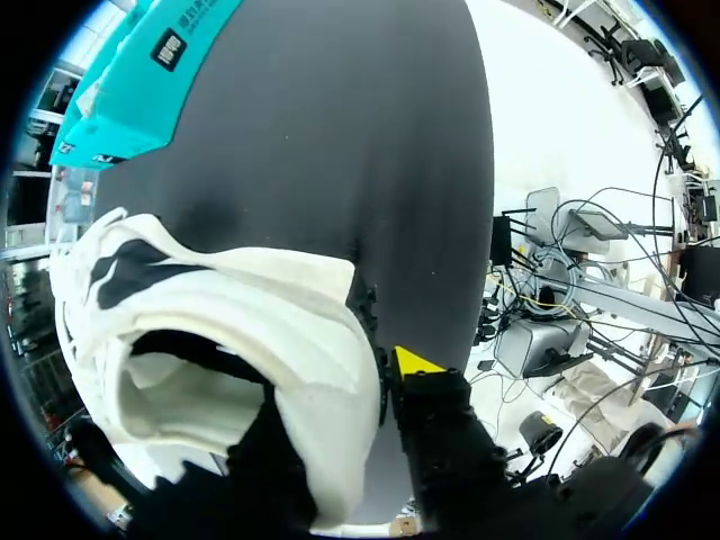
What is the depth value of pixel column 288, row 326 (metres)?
~0.076 metres
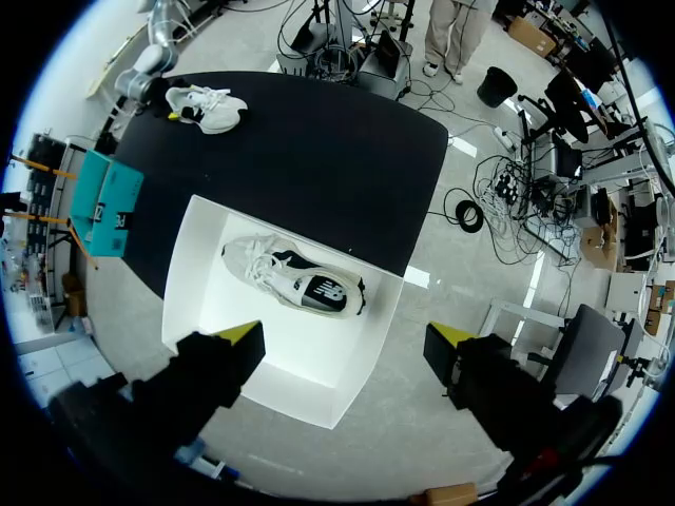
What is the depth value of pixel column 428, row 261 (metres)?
~1.194 metres
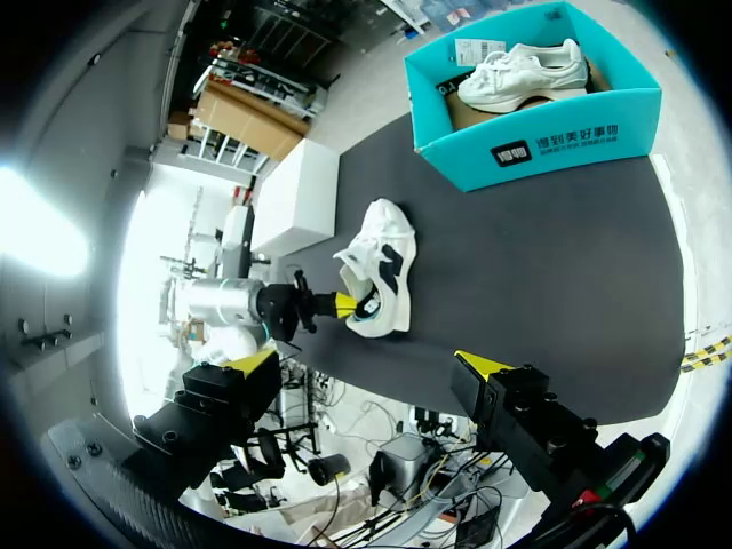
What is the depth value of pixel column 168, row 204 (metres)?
~3.374 metres
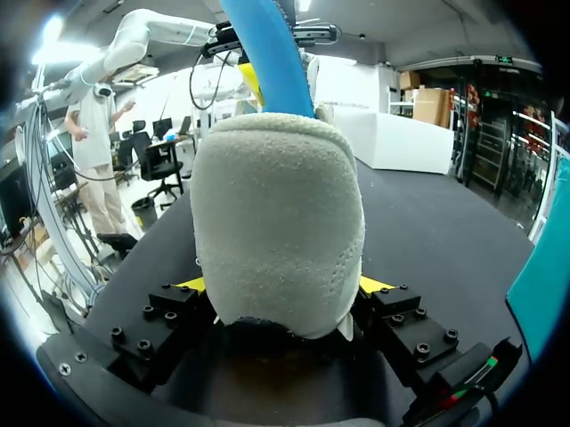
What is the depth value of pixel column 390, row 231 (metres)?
~0.196 metres
